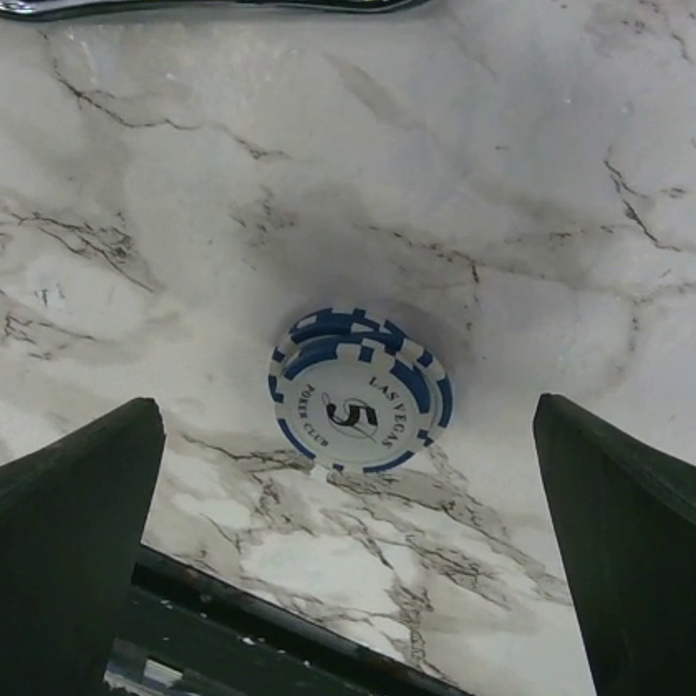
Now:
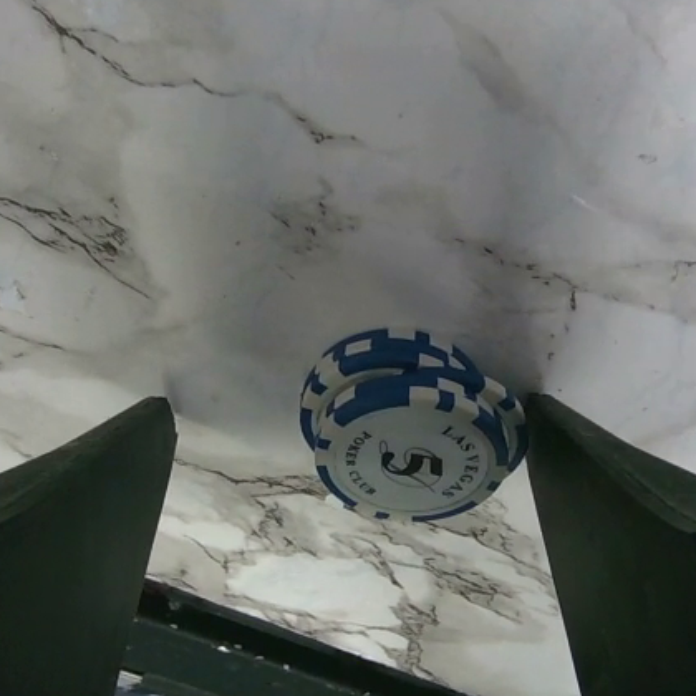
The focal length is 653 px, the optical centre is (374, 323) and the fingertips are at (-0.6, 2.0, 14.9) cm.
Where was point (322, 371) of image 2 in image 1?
[281, 342]
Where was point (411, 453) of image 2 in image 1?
[349, 404]
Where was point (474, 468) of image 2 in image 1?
[403, 417]
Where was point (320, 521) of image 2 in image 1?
[309, 496]
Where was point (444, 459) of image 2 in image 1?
[377, 409]
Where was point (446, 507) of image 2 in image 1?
[389, 458]
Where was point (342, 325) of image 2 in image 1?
[297, 307]
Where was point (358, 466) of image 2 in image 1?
[310, 418]
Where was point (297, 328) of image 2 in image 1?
[263, 311]
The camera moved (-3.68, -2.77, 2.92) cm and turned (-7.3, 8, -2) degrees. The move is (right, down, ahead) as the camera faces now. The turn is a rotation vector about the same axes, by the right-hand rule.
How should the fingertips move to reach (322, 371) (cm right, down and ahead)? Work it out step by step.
Match in image 1: (281, 342)
Lens distortion: small
Without the rotation = (281, 342) rotated by (7.3, -8, 2) degrees = (186, 253)
Disparity in x = 186 - 322 = -136 px
Pixels from centre = 186 - 374 = -188 px
Depth = (focal length * move right - pixels from centre * move ahead) / disparity = (653 * (-3.68) - (-188) * 2.92) / (-136) = (-2403.04 - (-548.96)) / (-136) = -1854.08 / (-136) = 13.6 cm
Right of the camera = (x - centre x) * depth / focal length = (322 - 374) * 13.6 / 653 = -1.1 cm
Down from the camera = (y - centre y) * depth / focal length = (371 - 323) * 13.6 / 653 = 1.0 cm
Offset = (right, down, depth) - fingertips = (-1.1, 1.0, 13.6) - (-0.6, 2.0, 14.9) = (-0.5, -1.0, -1.3) cm
Is that point where the fingertips would close? maybe
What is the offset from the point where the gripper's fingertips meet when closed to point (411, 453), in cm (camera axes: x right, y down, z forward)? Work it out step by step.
Match in image 1: (349, 404)
Lens distortion: small
Without the rotation = (349, 404) rotated by (7.3, -8, 2) degrees = (256, 318)
Disparity in x = 256 - 411 = -155 px
Pixels from centre = 256 - 374 = -118 px
Depth = (focal length * move right - pixels from centre * move ahead) / disparity = (653 * (-3.68) - (-118) * 2.92) / (-155) = (-2403.04 - (-344.56)) / (-155) = -2058.48 / (-155) = 13.3 cm
Right of the camera = (x - centre x) * depth / focal length = (411 - 374) * 13.3 / 653 = 0.8 cm
Down from the camera = (y - centre y) * depth / focal length = (453 - 323) * 13.3 / 653 = 2.6 cm
Offset = (right, down, depth) - fingertips = (0.8, 2.6, 13.3) - (-0.6, 2.0, 14.9) = (1.4, 0.6, -1.6) cm
Is that point where the fingertips would close? yes
